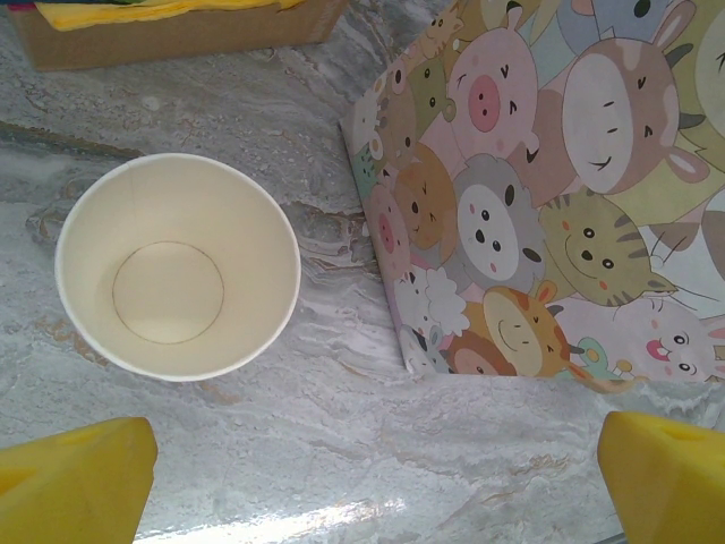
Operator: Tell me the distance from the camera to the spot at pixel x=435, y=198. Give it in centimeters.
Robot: 26.8 cm.
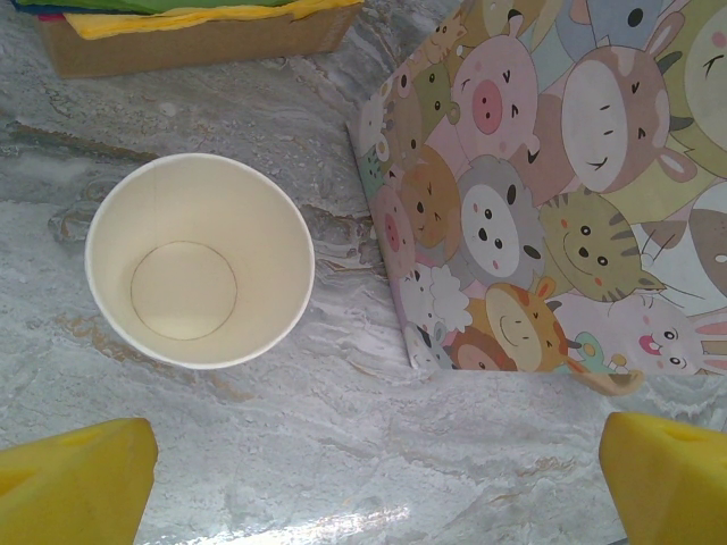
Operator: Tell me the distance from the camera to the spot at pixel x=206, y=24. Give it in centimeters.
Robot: 26.9 cm.
